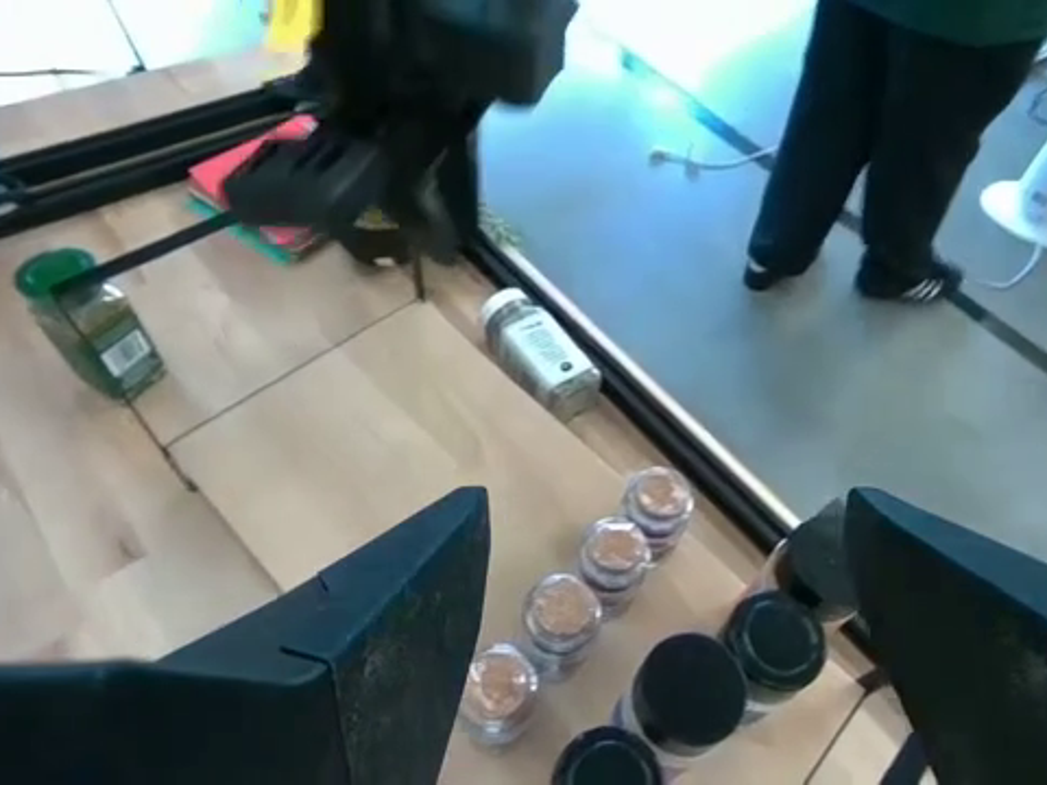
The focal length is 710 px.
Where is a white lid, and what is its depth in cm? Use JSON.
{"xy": [511, 295], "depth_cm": 55.5}
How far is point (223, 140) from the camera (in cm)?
66.4
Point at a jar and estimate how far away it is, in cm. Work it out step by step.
Location: (90, 323)
Edge pixels: (37, 255), (142, 389)
Size in pixels = √((142 - 37)² + (389 - 255)²) = 170 px
Physical size ≈ 10.7 cm
Depth = focal length × physical size / size in pixels = 710 × 10.7 / 170 = 44.7 cm
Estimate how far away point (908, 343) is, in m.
1.78
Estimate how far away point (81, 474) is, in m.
0.47
